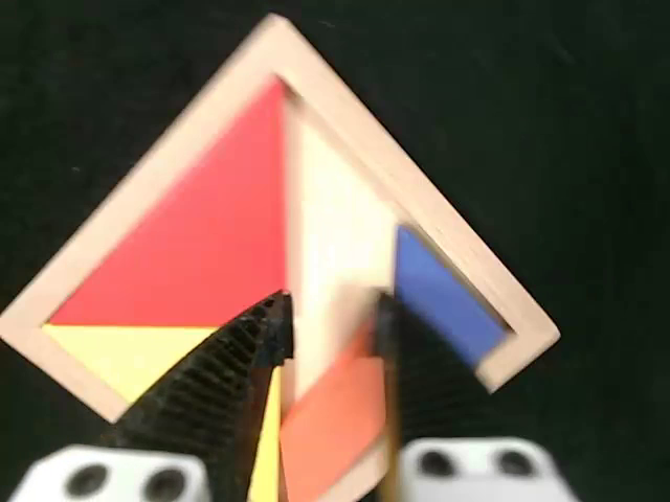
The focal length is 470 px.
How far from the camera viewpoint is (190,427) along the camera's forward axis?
0.085m

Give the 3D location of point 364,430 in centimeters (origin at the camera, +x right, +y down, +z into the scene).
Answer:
(1.2, 6.1, 15.7)

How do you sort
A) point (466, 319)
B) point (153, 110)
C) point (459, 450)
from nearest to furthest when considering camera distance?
point (459, 450)
point (153, 110)
point (466, 319)

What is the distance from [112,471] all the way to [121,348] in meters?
0.080

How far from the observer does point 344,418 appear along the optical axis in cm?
15.4

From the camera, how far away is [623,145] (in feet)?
0.477

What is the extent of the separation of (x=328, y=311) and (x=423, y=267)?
1.30 inches

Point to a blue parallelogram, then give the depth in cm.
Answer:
(445, 298), 15.2 cm

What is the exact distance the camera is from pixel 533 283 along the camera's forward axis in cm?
15.4

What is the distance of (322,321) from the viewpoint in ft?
0.495

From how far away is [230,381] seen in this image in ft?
0.318

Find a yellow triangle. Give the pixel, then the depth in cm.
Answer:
[127, 350], 14.8 cm

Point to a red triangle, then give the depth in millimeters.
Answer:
[200, 241], 140 millimeters

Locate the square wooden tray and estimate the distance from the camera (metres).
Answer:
[414,192], 0.142 metres

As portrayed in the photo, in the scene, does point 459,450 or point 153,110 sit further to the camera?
point 153,110

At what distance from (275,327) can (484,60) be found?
9.5 centimetres

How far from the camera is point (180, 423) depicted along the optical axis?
85 mm

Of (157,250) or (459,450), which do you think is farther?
(157,250)

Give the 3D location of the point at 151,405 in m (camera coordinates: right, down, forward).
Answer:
(-0.033, 0.030, 0.089)

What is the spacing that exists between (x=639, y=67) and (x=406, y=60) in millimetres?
70

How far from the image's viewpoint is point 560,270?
15.4cm
